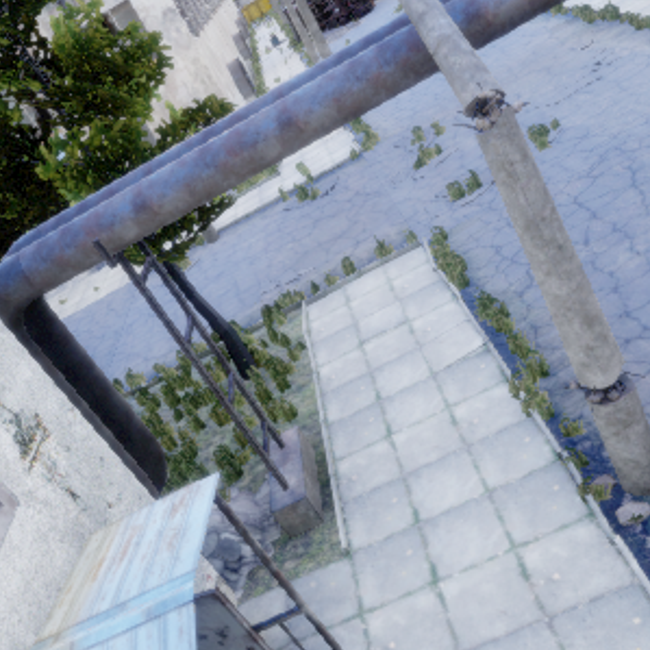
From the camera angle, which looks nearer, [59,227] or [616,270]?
[59,227]

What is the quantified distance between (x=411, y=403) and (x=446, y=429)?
1.05 meters

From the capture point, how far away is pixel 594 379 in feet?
24.0

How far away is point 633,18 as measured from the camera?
21.0 meters

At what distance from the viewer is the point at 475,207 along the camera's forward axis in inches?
639

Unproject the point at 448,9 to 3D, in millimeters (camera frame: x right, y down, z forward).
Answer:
(1272, -3259, 7356)

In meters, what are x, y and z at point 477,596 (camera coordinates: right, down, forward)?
(1.72, 3.10, 7.89)

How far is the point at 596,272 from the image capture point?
1189cm

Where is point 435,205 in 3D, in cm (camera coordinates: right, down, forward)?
(270, -293, 1735)

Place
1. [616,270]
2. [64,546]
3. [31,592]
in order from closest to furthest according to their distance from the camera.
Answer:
[31,592], [64,546], [616,270]

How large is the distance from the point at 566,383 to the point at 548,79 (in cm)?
1388

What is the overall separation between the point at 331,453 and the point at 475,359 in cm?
282

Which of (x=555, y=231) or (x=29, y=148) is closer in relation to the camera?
(x=555, y=231)

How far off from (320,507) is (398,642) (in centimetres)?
267

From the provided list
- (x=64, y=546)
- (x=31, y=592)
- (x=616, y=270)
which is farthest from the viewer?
(x=616, y=270)

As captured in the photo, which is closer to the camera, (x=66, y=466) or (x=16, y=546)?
(x=16, y=546)

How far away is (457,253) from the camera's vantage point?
14847 millimetres

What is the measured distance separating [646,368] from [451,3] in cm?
542

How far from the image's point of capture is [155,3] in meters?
26.4

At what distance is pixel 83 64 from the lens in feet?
38.3

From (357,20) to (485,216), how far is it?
40935 mm

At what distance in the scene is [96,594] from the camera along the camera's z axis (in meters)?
5.80

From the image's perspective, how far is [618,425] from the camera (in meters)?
7.47
